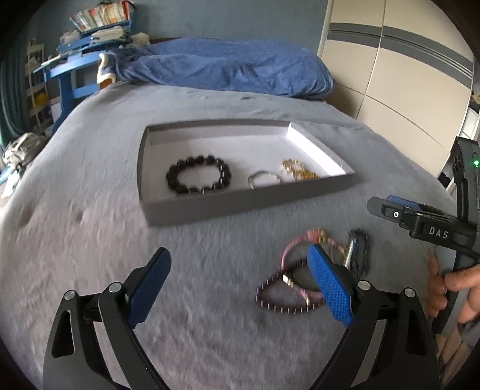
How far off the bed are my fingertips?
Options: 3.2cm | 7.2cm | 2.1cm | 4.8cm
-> 3.2cm
